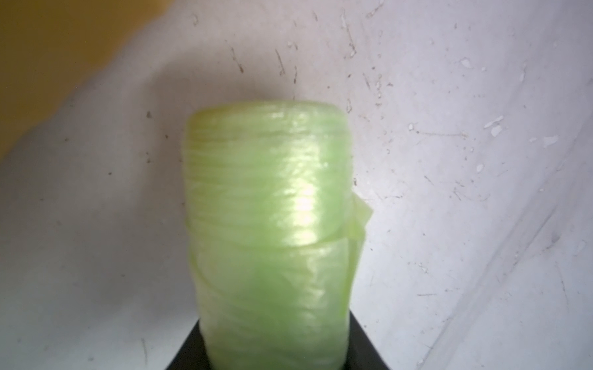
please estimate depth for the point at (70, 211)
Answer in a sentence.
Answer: Its depth is about 8.0 cm.
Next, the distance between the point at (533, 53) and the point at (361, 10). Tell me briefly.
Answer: Estimated: 8.8 cm.
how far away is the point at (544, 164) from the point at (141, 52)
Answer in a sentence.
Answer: It comes to 19.2 cm.
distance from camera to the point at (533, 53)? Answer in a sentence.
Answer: The point at (533, 53) sits about 10.7 cm away.
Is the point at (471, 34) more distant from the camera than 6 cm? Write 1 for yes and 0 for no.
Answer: 1
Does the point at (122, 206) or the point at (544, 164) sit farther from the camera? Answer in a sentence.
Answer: The farther one is the point at (544, 164).
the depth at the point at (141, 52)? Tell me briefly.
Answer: 7.4 cm or so.
